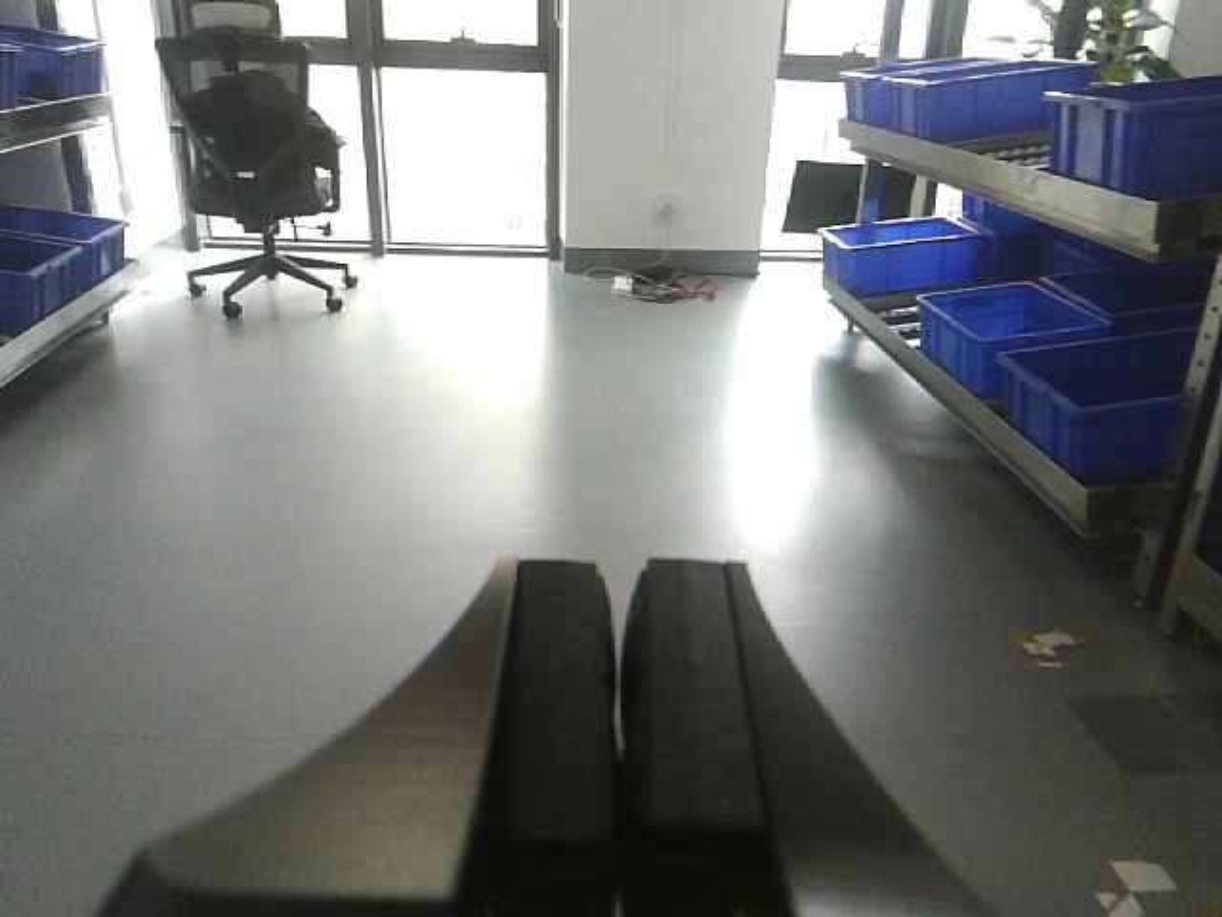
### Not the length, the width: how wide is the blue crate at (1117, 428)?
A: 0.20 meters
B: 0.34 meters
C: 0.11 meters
B

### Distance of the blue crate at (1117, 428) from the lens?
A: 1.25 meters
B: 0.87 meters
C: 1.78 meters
C

